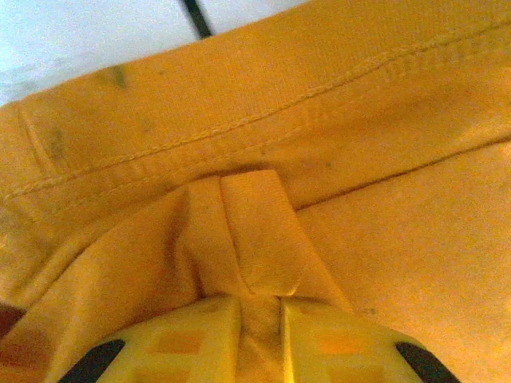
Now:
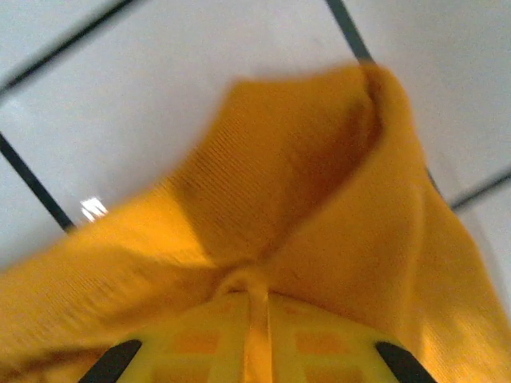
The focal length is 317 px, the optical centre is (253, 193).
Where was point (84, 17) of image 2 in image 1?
out of view
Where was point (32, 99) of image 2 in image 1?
out of view
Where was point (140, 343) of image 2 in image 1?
on the gripper
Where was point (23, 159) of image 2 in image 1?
out of view
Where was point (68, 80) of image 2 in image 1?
out of view
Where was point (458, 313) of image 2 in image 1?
out of view
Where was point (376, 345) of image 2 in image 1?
on the gripper
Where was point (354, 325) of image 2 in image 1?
on the gripper
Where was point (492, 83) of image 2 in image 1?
out of view
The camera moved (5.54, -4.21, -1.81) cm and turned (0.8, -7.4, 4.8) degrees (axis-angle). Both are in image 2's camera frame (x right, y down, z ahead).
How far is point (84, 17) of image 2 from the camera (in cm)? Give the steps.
In image 1: out of view, so can't triangulate
Estimated depth: about 8.5 cm
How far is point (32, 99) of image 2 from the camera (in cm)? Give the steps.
In image 1: out of view, so can't triangulate
Estimated depth: about 8.9 cm
